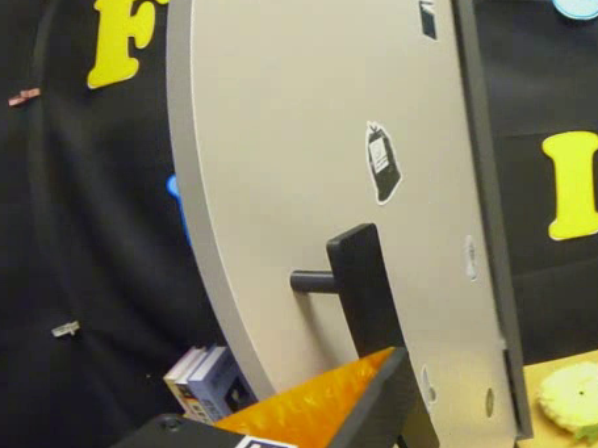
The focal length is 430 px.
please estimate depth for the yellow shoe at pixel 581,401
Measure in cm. about 51.9 cm
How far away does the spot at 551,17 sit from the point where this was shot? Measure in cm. about 71.4 cm
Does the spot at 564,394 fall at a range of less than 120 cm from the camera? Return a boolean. true
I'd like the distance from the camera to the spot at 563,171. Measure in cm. about 78.5 cm
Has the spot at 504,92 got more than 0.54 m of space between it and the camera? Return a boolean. true
